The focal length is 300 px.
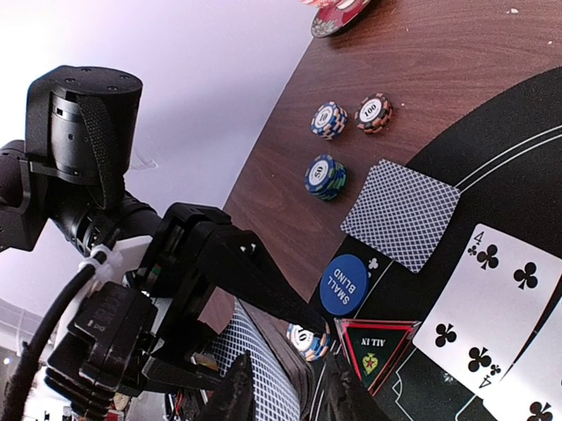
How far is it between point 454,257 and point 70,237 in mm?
250

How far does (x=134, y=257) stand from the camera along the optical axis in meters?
0.134

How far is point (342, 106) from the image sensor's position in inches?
12.65

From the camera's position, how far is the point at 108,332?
0.254 feet

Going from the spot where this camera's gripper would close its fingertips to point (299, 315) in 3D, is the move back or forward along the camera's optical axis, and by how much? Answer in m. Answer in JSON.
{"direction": "forward", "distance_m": 0.057}

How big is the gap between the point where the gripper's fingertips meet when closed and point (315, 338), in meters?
0.135

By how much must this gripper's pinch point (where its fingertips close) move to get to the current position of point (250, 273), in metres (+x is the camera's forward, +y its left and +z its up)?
(0.049, 0.018, 0.023)

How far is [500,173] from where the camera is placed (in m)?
0.151

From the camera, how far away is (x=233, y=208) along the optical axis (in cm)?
46.3

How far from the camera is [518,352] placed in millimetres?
108

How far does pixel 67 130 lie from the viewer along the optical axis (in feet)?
0.420

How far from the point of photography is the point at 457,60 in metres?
0.206

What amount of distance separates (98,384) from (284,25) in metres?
0.586

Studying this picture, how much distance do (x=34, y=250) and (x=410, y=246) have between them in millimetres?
651

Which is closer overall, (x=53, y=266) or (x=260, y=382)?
(x=260, y=382)

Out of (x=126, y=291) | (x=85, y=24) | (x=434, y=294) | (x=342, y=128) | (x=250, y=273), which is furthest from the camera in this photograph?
(x=85, y=24)

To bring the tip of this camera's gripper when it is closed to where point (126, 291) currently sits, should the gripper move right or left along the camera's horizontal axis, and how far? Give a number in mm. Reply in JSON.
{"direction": "left", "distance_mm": 65}

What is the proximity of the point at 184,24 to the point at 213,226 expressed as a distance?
450 mm

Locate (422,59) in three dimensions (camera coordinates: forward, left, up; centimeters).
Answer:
(24.0, -13.2, 14.3)

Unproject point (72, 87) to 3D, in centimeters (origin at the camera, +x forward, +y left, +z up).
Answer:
(11.9, 11.1, 6.3)

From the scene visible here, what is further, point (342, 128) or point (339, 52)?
point (339, 52)

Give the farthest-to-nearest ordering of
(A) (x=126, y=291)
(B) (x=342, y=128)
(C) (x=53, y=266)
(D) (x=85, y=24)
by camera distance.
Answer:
(C) (x=53, y=266)
(D) (x=85, y=24)
(B) (x=342, y=128)
(A) (x=126, y=291)

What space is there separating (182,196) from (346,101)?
34.1 cm

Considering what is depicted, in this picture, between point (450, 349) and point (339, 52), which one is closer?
point (450, 349)

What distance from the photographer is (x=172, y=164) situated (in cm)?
49.5

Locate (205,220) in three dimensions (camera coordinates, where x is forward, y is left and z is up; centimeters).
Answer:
(15.2, 4.2, -0.7)

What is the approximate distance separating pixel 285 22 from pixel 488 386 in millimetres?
597
